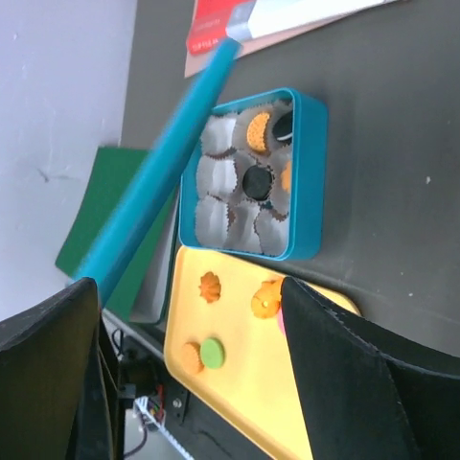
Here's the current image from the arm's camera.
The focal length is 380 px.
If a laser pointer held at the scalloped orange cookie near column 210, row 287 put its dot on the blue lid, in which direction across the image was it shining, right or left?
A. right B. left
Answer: B
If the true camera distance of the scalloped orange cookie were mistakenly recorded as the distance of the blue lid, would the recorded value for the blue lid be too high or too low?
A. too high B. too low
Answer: A
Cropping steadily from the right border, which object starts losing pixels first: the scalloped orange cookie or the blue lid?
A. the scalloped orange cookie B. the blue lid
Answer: A
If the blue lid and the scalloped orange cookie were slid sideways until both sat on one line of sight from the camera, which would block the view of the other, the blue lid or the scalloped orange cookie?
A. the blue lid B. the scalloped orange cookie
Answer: A
